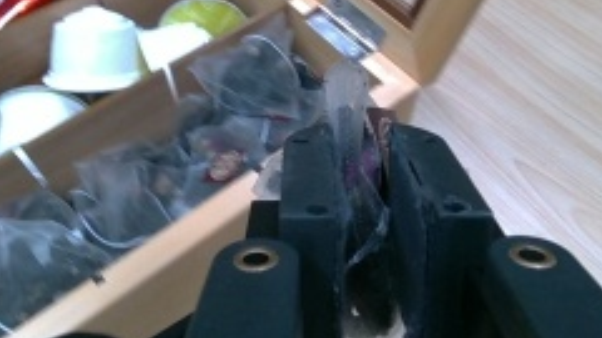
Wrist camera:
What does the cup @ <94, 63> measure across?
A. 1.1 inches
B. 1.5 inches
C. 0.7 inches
B. 1.5 inches
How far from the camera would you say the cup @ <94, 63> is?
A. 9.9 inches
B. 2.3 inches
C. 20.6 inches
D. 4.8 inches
A. 9.9 inches
